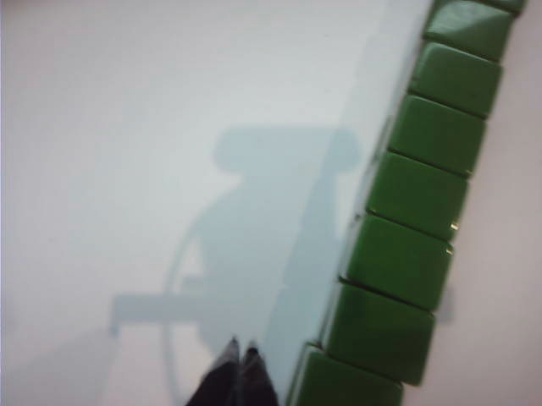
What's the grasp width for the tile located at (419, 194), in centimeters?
4.2
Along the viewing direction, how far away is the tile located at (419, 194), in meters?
0.186
